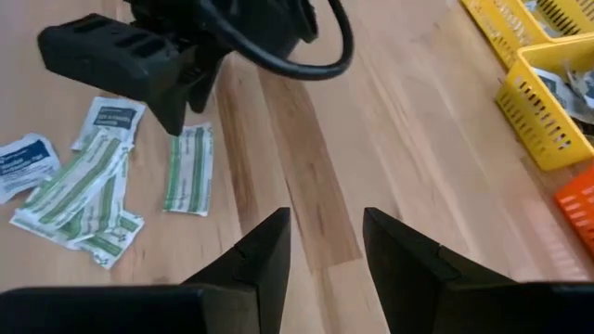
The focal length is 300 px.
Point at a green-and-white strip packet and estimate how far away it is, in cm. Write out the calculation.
Pixel: (190, 158)
Edges: (170, 165), (211, 170)
Size in the image = √((211 - 170)² + (170 - 165)²) = 41 px
Real size ≈ 3.5 cm
Depth = focal length · real size / size in the image = 300 · 3.5 / 41 = 25.6 cm
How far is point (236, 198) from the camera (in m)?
0.249
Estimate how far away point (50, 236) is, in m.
0.224
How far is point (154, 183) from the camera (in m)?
0.248
